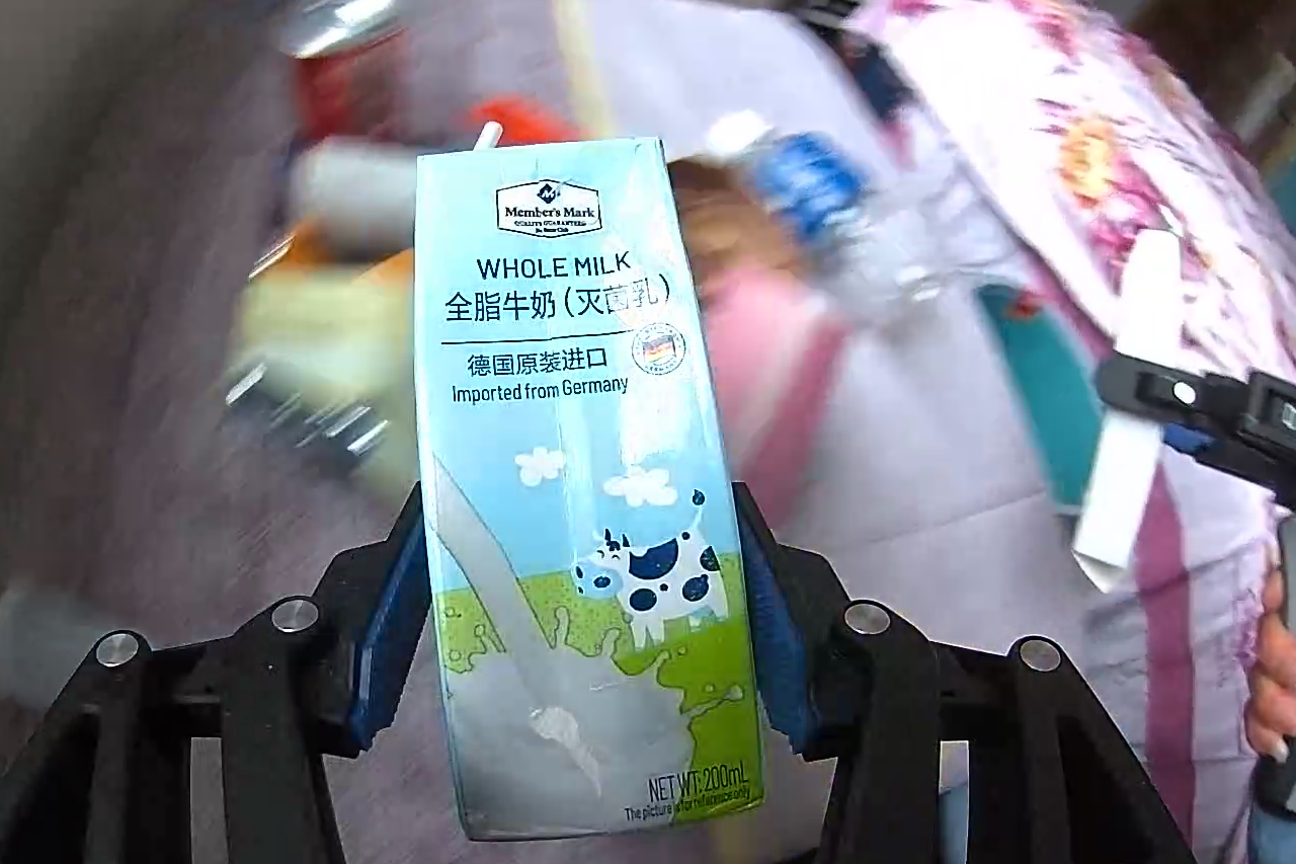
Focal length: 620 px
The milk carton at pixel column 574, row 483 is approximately 5.0 centimeters in width.
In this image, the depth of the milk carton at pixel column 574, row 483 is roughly 9.8 centimeters.
